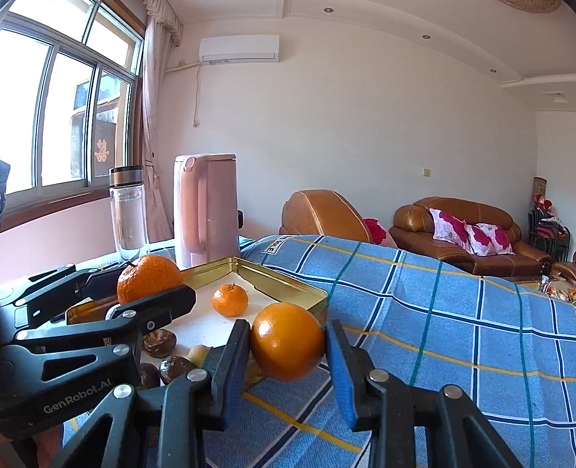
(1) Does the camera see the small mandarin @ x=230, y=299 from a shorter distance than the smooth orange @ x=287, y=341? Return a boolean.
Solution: False
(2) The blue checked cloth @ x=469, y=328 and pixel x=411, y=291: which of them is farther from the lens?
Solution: pixel x=411, y=291
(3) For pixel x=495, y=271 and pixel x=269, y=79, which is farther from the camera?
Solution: pixel x=269, y=79
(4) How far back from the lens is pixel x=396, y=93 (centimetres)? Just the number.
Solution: 232.8
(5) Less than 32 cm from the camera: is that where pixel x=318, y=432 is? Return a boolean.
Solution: True
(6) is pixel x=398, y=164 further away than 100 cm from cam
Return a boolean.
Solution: True
